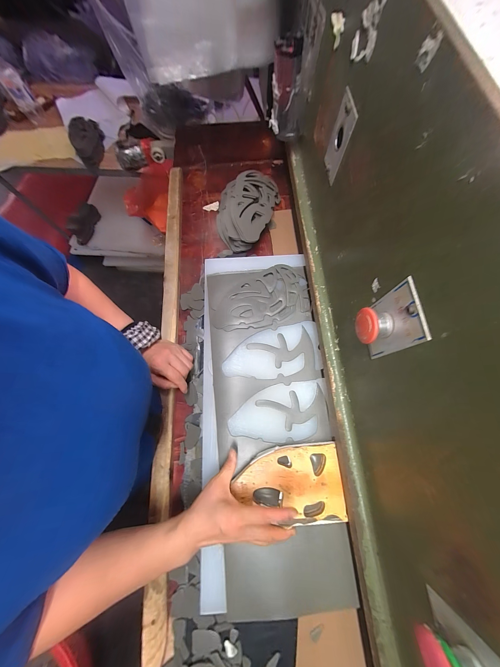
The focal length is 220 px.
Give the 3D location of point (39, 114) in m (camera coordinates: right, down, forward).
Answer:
(-0.852, -0.886, 0.878)

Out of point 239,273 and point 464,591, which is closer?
point 464,591

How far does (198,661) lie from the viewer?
31.9cm

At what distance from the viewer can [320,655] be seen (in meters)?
0.315

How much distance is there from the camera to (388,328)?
22.9 centimetres

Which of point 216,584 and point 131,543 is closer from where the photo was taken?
point 131,543

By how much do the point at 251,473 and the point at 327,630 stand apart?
259mm

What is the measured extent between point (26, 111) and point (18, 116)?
0.040 m

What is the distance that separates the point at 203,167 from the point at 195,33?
0.227m

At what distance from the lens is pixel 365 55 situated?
241 millimetres

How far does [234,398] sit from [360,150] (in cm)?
40.5

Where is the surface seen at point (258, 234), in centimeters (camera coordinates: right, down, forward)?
(1.9, -22.6, 49.5)

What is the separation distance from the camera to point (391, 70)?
214mm

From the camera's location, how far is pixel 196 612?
335mm

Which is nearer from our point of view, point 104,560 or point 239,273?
point 104,560

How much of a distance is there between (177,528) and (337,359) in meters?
0.335

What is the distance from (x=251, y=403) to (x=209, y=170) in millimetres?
660

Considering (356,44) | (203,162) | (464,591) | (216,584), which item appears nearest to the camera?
(464,591)

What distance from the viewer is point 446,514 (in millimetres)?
178

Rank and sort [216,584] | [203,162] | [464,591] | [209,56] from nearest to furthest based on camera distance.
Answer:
[464,591] < [216,584] < [209,56] < [203,162]

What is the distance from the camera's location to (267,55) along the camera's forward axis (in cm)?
45.8

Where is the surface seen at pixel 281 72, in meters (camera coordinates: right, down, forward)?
(0.058, -0.478, 0.398)

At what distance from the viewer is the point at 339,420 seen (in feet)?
1.100
